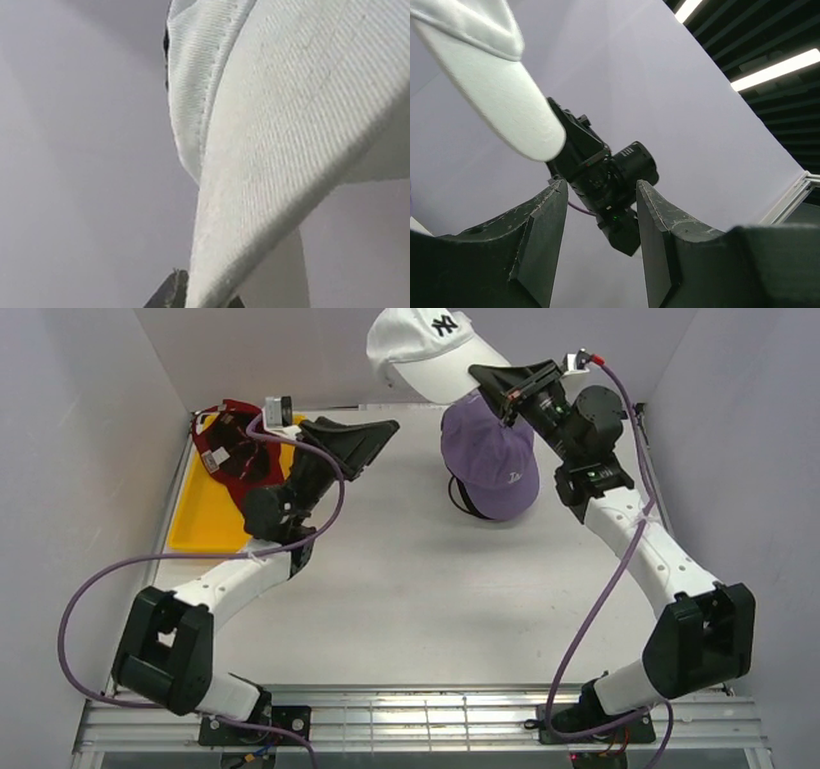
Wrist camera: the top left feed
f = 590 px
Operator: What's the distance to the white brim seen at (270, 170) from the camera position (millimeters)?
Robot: 115 mm
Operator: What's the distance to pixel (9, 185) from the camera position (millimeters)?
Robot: 860 mm
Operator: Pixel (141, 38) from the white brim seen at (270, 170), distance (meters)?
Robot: 0.776 m
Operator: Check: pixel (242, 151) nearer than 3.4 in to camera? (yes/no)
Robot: no
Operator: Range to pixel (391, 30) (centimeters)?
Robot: 10.9 cm
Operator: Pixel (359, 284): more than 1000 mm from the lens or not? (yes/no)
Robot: no
